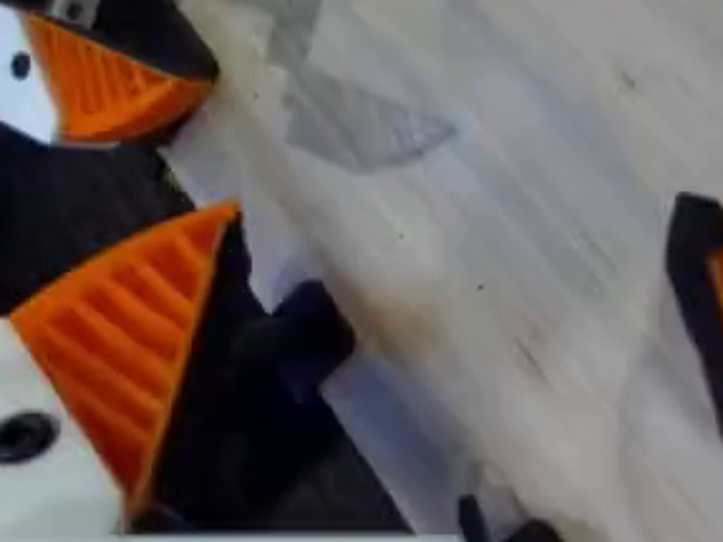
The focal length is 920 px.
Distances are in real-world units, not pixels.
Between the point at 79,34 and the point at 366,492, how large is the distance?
11.20 inches

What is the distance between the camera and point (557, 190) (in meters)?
0.422

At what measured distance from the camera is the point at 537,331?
0.436 metres

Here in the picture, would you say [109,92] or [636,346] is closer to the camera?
[109,92]

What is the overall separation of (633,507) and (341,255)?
194 mm

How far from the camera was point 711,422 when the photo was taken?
0.391 m

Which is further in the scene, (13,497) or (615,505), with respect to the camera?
(615,505)

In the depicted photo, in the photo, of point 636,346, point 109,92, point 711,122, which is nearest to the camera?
point 109,92

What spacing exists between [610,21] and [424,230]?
13.9 cm

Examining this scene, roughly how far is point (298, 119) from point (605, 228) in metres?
0.186

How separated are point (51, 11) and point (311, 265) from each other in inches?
7.83

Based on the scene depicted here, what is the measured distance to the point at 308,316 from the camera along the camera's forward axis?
0.480 metres

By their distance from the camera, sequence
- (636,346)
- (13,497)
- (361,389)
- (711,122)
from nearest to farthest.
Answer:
(13,497), (711,122), (636,346), (361,389)

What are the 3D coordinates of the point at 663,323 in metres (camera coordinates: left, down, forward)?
(-0.133, 0.023, 0.399)

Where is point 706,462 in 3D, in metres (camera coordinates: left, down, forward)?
(-0.149, 0.083, 0.394)

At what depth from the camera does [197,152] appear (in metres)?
0.553

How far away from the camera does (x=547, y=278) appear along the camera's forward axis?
42.9 cm

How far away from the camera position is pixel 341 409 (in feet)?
1.667

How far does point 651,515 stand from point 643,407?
4.8 cm

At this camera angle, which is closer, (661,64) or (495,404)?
(661,64)

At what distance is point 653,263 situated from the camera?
0.399m

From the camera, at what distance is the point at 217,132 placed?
1.779 ft

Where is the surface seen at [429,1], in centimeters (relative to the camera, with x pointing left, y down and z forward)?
(-3.4, -13.5, 45.2)
